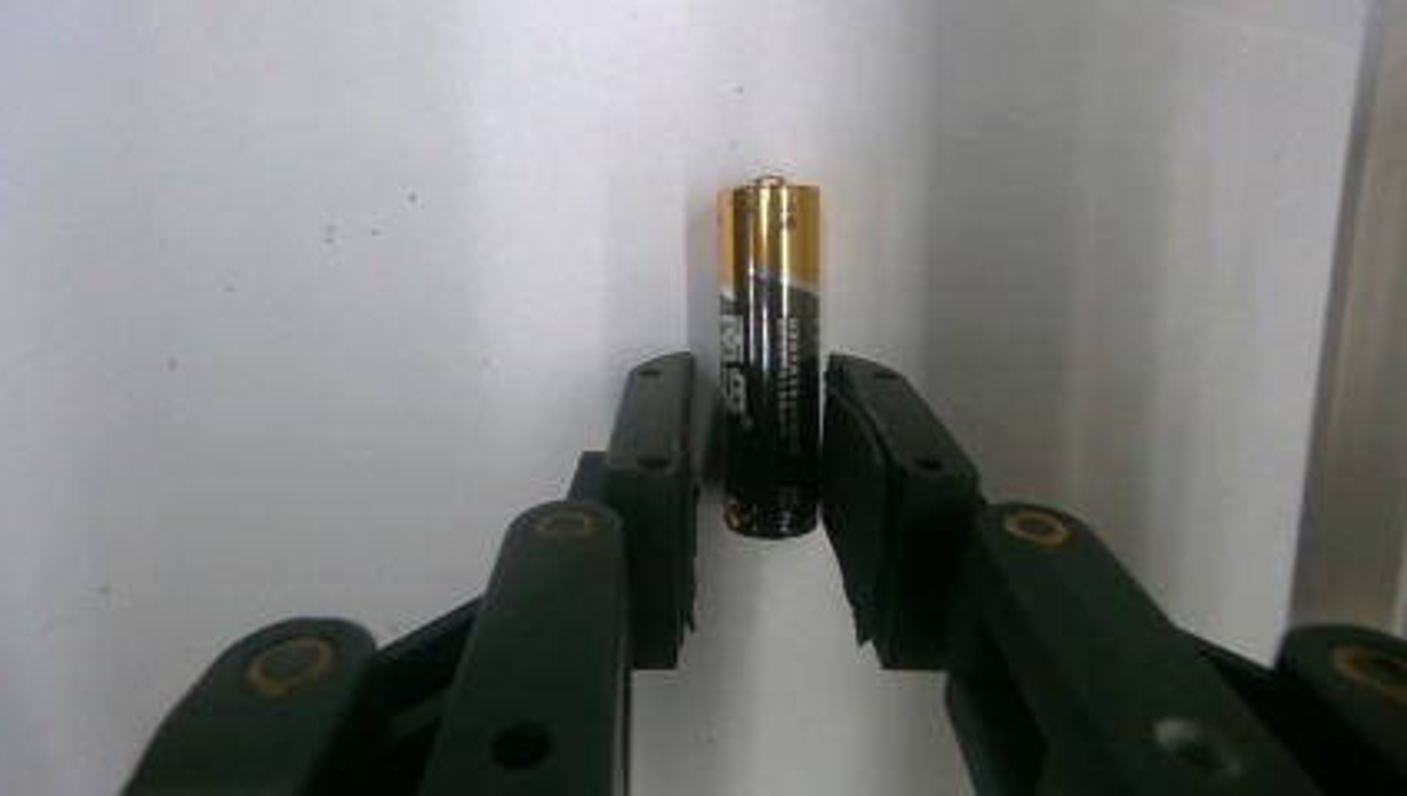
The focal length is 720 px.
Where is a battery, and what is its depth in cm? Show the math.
Position in the image: (768, 210)
Endpoints: (768, 177), (768, 535)
Span in the image = 535 − 177 = 358 px
True span ≈ 4.6 cm
Distance = focal length × true span / span in the image = 720 × 4.6 / 358 = 9.3 cm
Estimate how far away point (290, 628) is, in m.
0.06
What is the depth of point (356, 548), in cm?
11.1
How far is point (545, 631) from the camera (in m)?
0.06
